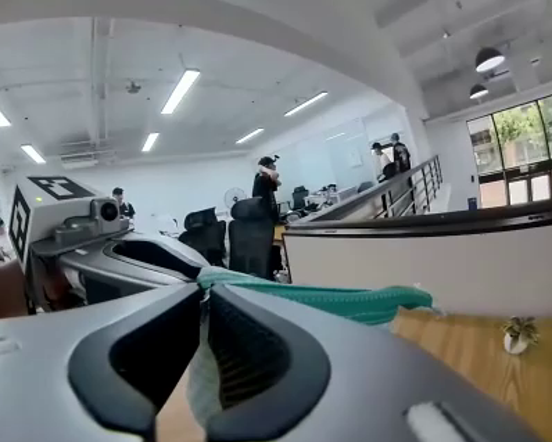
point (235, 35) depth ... 0.93 m.
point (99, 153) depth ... 3.88 m.
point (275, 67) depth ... 3.81 m.
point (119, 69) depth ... 2.14 m.
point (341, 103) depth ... 5.07 m.
